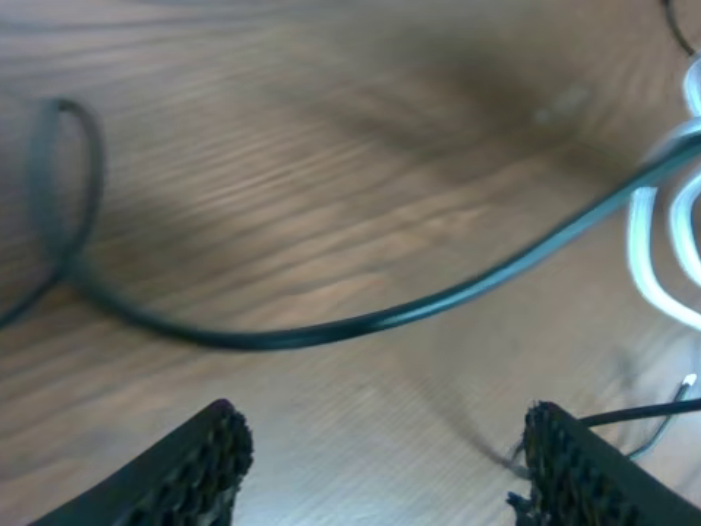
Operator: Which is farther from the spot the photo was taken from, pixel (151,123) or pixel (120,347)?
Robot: Pixel (151,123)
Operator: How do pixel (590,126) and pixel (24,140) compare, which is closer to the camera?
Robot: Pixel (24,140)
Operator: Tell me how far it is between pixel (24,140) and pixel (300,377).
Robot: 18.9 cm
